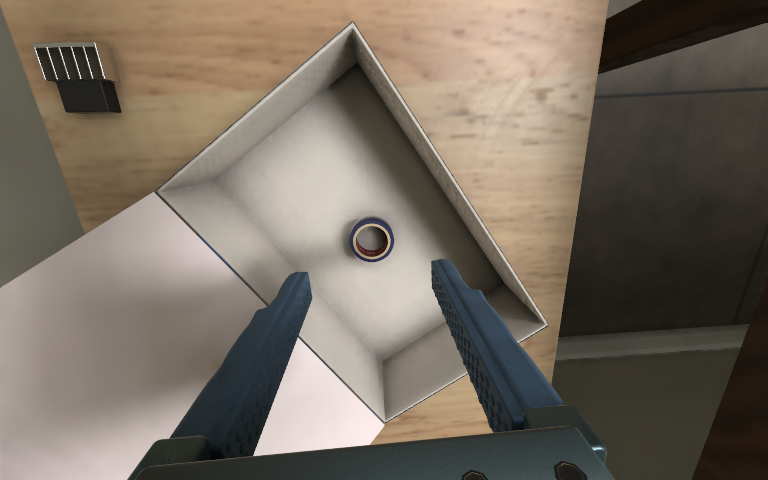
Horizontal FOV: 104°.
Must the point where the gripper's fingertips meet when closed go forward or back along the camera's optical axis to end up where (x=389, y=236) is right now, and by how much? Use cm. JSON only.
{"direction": "forward", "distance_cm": 7.3}

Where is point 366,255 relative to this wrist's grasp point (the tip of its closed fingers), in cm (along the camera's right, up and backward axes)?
(-0.7, 0.9, -7.8)

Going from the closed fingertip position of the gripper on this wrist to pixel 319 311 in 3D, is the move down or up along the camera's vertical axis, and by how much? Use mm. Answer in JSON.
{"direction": "down", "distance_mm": 38}

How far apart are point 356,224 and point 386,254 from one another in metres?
0.03

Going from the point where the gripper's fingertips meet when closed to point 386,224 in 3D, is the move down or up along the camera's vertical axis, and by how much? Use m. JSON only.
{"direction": "up", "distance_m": 0.034}

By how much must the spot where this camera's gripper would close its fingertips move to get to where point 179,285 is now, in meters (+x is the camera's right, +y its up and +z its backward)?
(-0.113, -0.005, -0.010)

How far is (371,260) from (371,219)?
3.4cm

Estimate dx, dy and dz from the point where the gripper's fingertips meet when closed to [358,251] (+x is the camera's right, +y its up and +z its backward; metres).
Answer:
(-0.013, 0.013, -0.076)

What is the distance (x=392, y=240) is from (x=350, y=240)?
0.03 metres

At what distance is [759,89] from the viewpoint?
0.81 meters

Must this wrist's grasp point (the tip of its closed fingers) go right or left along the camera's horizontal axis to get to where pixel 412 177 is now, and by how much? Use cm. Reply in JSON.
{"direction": "right", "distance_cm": 3.0}

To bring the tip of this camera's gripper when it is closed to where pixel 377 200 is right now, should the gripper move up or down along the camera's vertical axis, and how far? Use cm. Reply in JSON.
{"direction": "up", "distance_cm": 5.5}

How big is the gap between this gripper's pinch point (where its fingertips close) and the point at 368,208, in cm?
9.7

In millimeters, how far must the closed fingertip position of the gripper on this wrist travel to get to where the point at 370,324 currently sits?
131

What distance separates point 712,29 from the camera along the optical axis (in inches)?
9.45

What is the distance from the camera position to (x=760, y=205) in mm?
909

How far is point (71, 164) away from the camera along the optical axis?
23.2 centimetres

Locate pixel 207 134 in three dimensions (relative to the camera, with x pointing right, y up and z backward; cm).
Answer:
(-13.5, 8.1, -22.9)

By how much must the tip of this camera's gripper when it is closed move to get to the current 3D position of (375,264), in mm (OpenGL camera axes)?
(0, 0, -99)

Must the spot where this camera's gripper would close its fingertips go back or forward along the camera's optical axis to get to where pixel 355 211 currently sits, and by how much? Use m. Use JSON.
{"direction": "forward", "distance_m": 0.084}
